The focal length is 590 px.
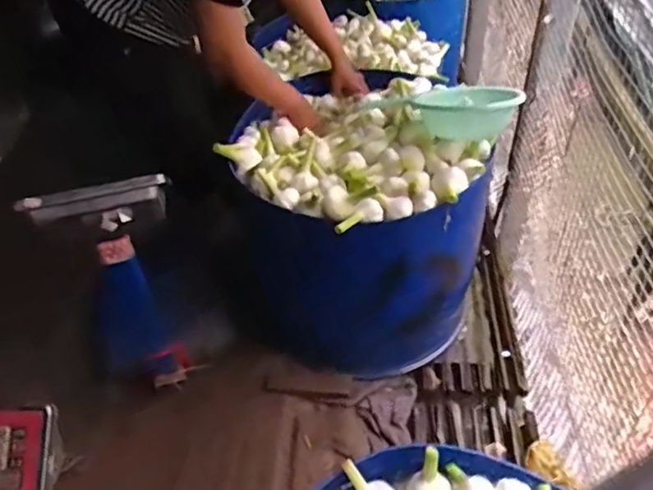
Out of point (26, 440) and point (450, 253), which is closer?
point (26, 440)

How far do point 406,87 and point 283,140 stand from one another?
35.8 centimetres

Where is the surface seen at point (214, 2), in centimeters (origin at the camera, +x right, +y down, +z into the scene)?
(-23.2, -50.5, 125.1)

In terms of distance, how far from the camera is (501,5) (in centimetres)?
200.2

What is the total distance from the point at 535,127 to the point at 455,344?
0.595 meters

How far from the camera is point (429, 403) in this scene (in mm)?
1475

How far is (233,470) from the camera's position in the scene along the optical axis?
144.4 centimetres

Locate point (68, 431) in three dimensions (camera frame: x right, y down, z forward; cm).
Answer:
(-60.3, 43.7, 142.8)

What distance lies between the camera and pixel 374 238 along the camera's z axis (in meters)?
1.175

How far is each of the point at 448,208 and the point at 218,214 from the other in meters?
0.724

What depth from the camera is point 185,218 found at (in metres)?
1.648

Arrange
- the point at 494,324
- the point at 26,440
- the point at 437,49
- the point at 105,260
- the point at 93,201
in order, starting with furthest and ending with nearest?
the point at 437,49 > the point at 494,324 > the point at 105,260 > the point at 93,201 > the point at 26,440

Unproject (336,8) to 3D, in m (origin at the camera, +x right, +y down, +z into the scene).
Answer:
(0.038, -0.872, 2.184)

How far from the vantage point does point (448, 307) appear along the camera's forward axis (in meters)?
1.436

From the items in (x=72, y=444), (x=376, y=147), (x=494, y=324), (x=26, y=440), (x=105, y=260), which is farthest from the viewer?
(x=494, y=324)

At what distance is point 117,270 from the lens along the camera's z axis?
6.032 feet

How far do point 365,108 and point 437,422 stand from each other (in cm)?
77.2

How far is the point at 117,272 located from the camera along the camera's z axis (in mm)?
1839

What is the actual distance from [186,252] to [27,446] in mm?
1034

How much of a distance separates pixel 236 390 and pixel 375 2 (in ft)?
4.620

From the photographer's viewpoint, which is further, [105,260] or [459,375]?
[459,375]

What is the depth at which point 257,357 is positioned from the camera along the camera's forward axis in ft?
4.708

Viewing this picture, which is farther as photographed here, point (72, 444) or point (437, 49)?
point (437, 49)
